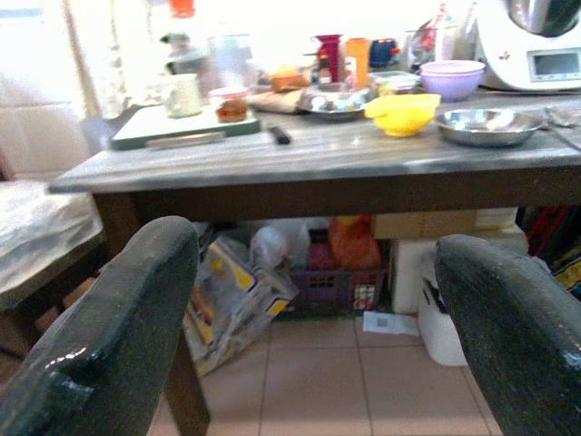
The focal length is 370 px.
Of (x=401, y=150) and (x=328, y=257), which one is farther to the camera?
(x=328, y=257)

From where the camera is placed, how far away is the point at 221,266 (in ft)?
3.460

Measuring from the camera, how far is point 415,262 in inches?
41.36

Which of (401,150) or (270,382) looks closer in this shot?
(401,150)

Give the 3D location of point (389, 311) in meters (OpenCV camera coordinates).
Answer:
(0.324, 0.314, 1.225)

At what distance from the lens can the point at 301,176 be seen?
1.780 feet

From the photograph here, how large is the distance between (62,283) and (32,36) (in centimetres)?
76.2

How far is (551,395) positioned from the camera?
0.198 ft

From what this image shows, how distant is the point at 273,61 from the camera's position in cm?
111.0

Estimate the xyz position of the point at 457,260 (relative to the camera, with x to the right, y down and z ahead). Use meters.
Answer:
(0.041, 0.011, 0.091)

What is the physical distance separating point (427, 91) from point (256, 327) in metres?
0.816

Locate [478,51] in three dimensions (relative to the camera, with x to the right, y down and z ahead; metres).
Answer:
(0.458, -0.409, 0.895)

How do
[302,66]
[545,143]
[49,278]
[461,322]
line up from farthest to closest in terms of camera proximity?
[302,66] > [49,278] > [545,143] > [461,322]

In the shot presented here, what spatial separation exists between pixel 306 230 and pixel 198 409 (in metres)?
0.586

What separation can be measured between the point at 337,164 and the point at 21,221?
29.01 inches

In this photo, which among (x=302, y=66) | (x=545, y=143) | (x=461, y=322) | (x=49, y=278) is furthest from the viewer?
(x=302, y=66)

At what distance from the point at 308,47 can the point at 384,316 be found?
2.841 feet

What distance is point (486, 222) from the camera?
1.001 metres

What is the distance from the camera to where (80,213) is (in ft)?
3.036

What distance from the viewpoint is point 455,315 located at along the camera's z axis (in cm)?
9.2

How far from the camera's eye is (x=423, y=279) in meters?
1.053

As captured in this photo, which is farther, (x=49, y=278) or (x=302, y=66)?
(x=302, y=66)

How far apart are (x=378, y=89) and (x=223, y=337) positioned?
31.48 inches
